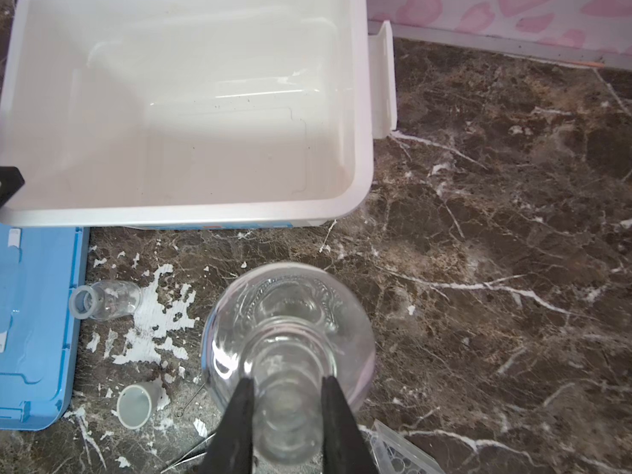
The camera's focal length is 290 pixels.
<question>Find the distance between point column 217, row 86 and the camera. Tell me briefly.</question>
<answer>Somewhere near 36.2 centimeters.</answer>
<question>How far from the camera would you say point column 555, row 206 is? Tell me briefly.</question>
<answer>38.4 centimeters from the camera.</answer>
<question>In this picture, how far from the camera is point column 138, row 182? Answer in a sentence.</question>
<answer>It's 38.0 centimeters away.</answer>
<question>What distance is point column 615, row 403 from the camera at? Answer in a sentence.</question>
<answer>It's 35.4 centimeters away.</answer>
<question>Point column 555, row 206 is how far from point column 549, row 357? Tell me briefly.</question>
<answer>Approximately 16.6 centimeters.</answer>
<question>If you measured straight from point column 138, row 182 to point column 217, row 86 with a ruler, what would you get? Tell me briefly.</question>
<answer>About 16.8 centimeters.</answer>
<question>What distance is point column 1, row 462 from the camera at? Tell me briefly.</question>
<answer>About 34.4 centimeters from the camera.</answer>
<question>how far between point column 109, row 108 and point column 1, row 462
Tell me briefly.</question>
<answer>Approximately 46.5 centimeters.</answer>
